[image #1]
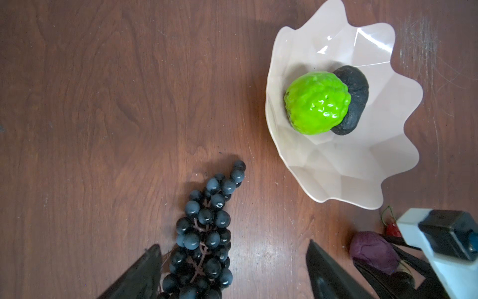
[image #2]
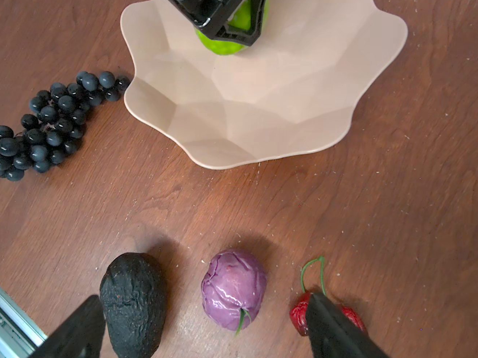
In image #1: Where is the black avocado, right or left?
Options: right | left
right
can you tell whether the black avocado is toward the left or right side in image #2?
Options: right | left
left
